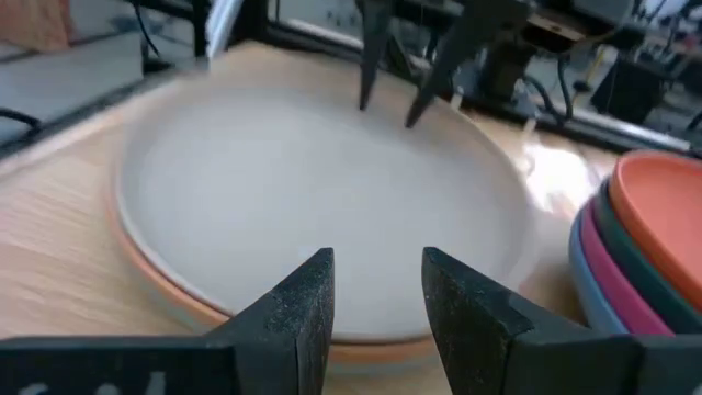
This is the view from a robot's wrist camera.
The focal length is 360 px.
I'm trying to aim at the light blue plate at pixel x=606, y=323 — tell me the sideways and up/down shift. Measure in cm. Use a full sentence.
Lining the jaws up with the light blue plate requires a translation of 8.6 centimetres right and 3.4 centimetres down.
What depth would a depth sensor at the camera report for the light blue plate in cm? Use a full sentence.
From the lens, the light blue plate is about 13.2 centimetres away.
